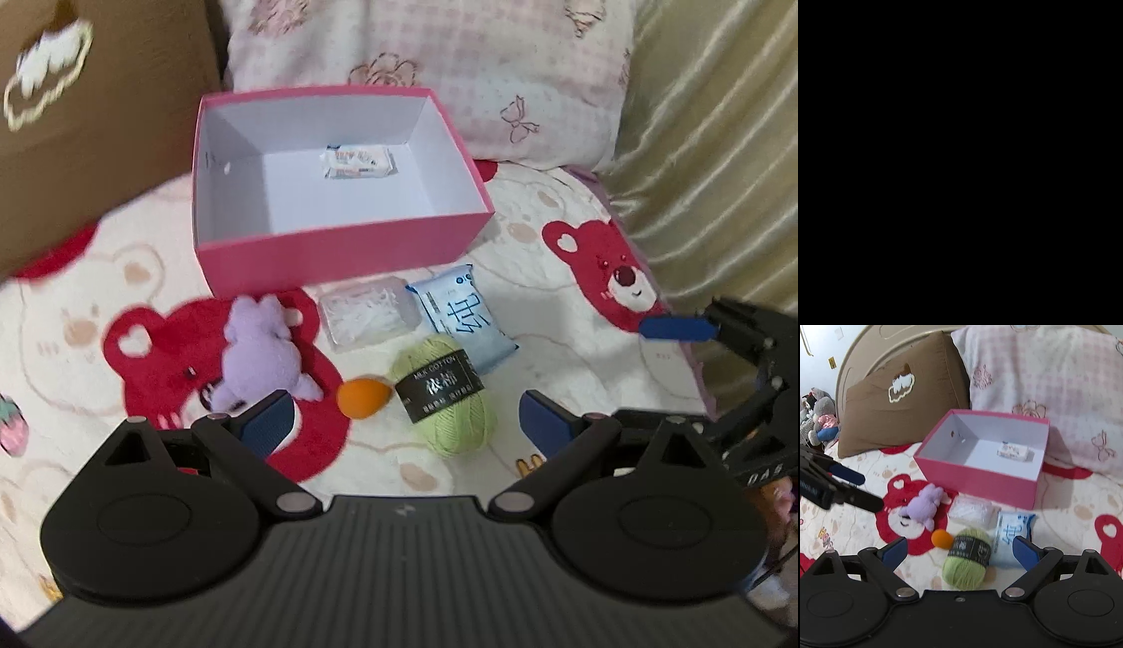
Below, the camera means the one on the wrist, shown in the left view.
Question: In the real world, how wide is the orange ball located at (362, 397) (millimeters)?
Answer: 40 mm

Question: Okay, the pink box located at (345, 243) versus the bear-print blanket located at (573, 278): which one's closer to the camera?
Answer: the pink box

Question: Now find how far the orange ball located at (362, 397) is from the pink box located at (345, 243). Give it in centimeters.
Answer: 14.4 cm

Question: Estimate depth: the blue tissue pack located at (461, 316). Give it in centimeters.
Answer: 41.2 cm

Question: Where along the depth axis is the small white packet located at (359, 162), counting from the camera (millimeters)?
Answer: 452 mm

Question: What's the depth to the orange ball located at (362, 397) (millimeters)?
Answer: 343 mm

